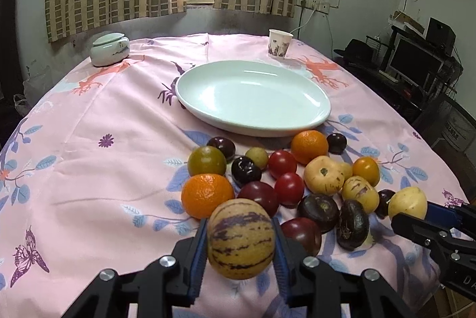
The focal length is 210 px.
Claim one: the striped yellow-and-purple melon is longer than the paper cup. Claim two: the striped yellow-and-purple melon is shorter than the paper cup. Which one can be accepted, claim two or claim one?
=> claim two
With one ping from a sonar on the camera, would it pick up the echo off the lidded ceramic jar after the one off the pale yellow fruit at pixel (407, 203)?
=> yes
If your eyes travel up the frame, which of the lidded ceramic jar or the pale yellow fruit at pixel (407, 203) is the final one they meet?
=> the lidded ceramic jar
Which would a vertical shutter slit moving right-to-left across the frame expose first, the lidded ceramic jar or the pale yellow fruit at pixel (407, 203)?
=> the pale yellow fruit
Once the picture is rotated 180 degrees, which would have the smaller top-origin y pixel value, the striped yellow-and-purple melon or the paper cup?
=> the striped yellow-and-purple melon
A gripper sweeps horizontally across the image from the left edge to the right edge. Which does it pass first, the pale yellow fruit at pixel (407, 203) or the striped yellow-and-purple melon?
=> the striped yellow-and-purple melon
